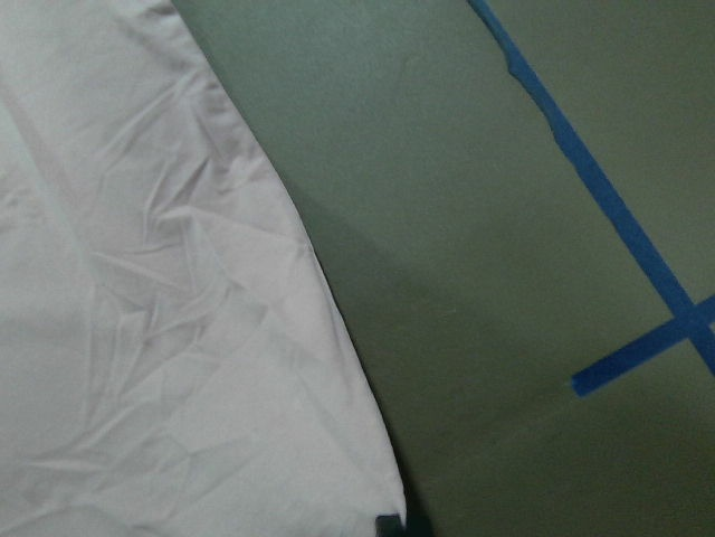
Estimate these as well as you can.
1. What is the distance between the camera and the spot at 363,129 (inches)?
10.9 in
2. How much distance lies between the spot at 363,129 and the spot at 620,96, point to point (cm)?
12.9 cm
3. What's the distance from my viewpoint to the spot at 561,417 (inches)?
9.5 in
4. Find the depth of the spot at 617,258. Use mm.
245 mm
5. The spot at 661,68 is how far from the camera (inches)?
9.9 in
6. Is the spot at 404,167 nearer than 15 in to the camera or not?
yes
